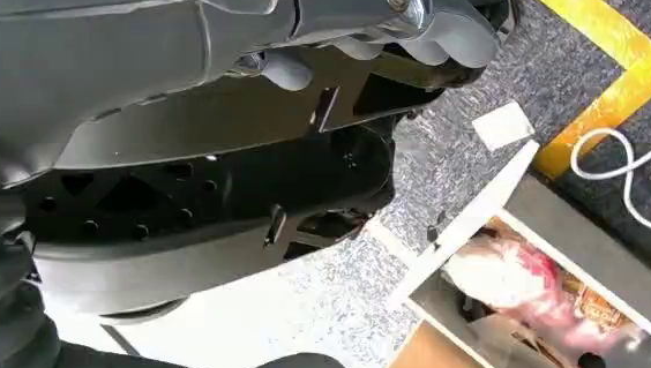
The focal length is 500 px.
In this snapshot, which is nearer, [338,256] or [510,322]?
[510,322]

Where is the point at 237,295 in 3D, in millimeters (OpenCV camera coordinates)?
(-303, 390, 1756)

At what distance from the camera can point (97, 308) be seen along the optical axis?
31.2 cm

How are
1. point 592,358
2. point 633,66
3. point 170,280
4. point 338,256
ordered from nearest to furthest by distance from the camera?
point 170,280, point 633,66, point 592,358, point 338,256

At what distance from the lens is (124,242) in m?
0.275

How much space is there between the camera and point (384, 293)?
3.737 feet

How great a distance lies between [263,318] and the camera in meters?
1.715

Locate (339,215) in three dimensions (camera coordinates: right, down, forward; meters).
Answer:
(0.011, 0.023, 0.361)

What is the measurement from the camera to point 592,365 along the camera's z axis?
0.712m

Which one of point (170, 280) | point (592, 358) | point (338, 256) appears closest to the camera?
point (170, 280)

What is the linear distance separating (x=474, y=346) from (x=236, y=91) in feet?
2.492

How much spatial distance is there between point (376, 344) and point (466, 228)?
0.700 meters

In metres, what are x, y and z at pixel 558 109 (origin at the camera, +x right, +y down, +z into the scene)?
(0.306, -0.099, 0.624)

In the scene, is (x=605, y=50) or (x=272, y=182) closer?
(x=272, y=182)

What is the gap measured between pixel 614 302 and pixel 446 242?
24.5cm

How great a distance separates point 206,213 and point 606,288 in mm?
522

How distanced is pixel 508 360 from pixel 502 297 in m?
0.153

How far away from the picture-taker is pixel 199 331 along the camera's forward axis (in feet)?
6.200

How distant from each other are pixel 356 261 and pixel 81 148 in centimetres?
98.4

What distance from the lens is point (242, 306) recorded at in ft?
5.843

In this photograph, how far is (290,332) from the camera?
64.35 inches

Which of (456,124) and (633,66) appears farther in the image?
(456,124)

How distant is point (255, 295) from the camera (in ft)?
5.426
